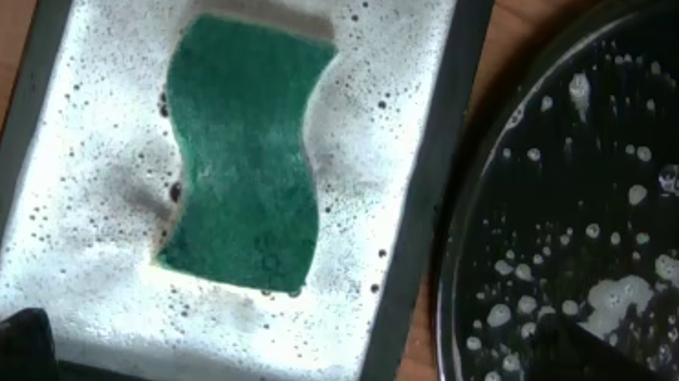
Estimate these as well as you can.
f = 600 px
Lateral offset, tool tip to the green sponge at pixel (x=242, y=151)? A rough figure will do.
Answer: 0.02m to the left
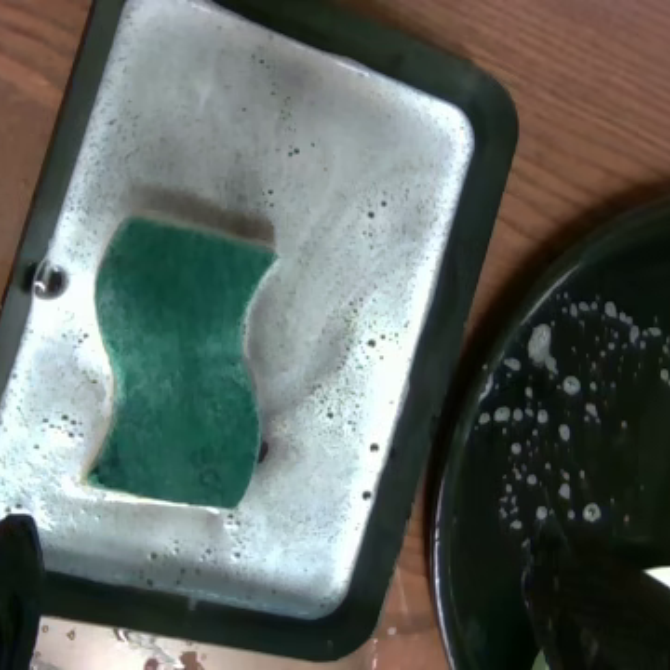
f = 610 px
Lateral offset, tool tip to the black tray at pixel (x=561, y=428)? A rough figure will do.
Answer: 0.15m to the right
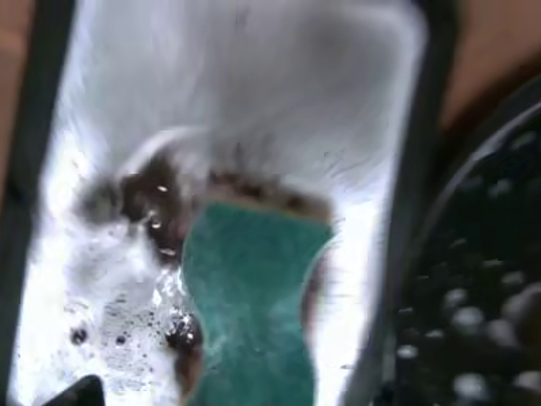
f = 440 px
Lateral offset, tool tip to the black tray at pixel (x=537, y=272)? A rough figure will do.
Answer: 0.16m to the right
